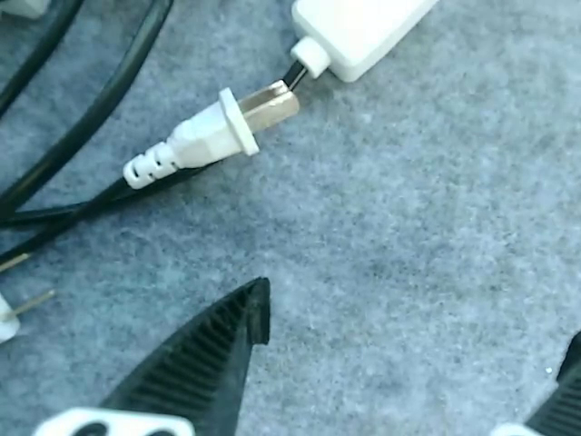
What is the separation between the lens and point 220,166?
0.132 m

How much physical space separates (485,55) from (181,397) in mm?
141

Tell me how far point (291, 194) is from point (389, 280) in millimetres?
43

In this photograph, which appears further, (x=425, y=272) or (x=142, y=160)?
(x=425, y=272)

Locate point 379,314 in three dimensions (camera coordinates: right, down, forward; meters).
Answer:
(0.026, 0.031, 0.134)

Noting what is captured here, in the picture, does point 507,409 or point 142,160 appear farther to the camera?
point 507,409

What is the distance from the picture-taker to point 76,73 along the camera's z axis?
130 millimetres

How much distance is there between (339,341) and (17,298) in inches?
3.90

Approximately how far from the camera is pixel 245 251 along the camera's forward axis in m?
0.130

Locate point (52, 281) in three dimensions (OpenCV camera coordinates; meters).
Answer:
(-0.075, 0.019, 0.124)

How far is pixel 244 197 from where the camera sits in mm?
132

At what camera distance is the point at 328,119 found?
0.446 feet

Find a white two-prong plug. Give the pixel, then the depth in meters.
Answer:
(213,132), 0.108 meters

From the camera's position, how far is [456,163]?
13.9 centimetres

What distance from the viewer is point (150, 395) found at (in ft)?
0.257

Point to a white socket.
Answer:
[359, 27]

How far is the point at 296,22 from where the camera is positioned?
0.397 feet
